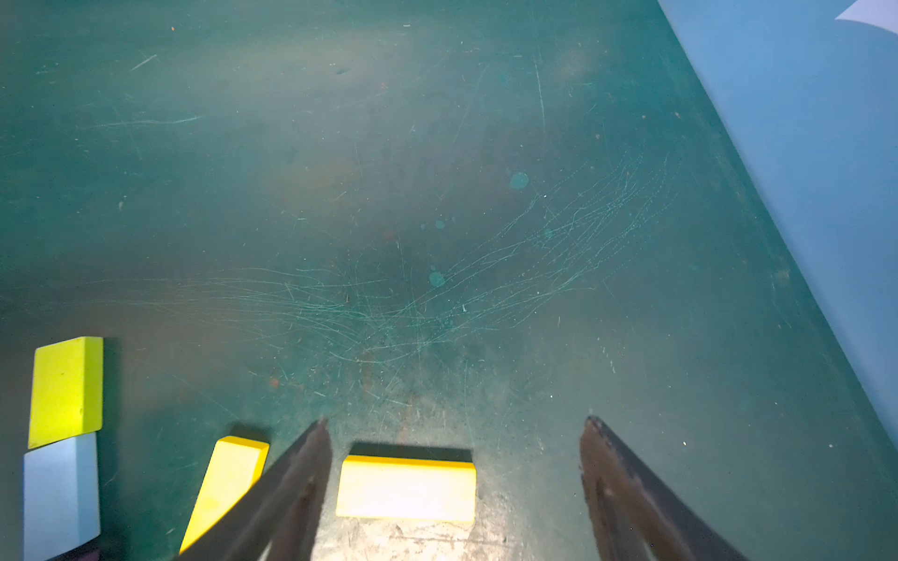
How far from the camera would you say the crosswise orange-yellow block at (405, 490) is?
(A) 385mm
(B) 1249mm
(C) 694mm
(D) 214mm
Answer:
D
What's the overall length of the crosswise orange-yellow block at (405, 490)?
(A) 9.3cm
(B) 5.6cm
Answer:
A
